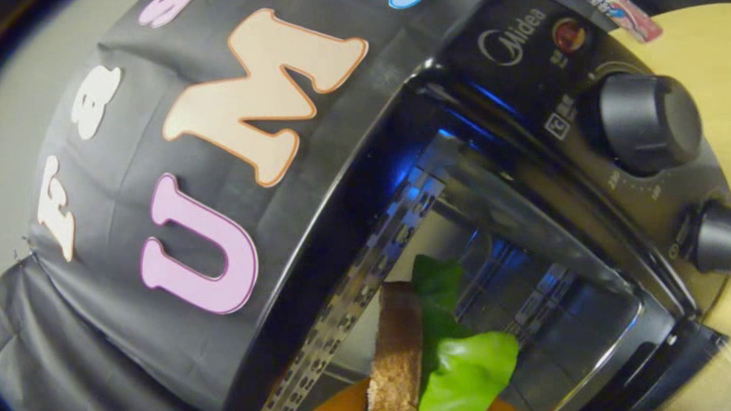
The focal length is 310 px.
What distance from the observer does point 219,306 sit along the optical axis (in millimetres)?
586

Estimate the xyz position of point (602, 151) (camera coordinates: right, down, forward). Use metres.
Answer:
(0.063, -0.020, 0.066)

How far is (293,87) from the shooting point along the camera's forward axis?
550mm

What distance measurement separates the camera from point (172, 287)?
22.73 inches

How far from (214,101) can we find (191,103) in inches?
2.24

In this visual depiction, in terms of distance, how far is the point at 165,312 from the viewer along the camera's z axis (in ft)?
1.910

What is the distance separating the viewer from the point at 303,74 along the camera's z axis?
548mm

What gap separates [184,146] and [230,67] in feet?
0.658

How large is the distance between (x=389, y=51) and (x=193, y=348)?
0.859m

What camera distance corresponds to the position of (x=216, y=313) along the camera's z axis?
587 millimetres

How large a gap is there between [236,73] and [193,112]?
0.120 metres

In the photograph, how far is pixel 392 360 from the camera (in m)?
0.085

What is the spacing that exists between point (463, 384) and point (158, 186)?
68.2cm

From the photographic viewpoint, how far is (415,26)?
21.45 inches

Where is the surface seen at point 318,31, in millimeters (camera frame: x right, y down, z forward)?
(-111, -412, 537)

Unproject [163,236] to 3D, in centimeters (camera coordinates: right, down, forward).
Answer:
(-44.1, 5.3, 56.6)

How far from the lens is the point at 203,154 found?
55.2cm

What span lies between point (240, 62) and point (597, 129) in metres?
0.652
